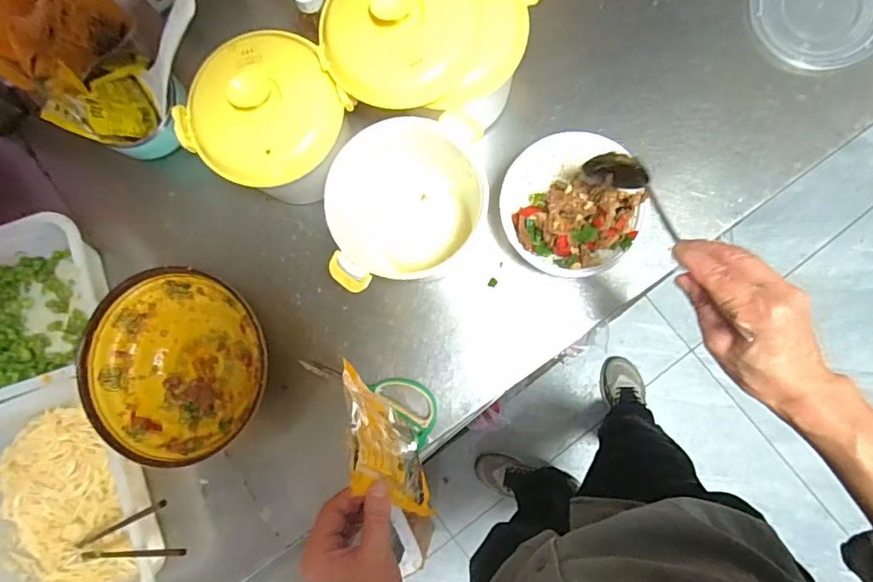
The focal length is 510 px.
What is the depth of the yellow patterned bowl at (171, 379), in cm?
62.0
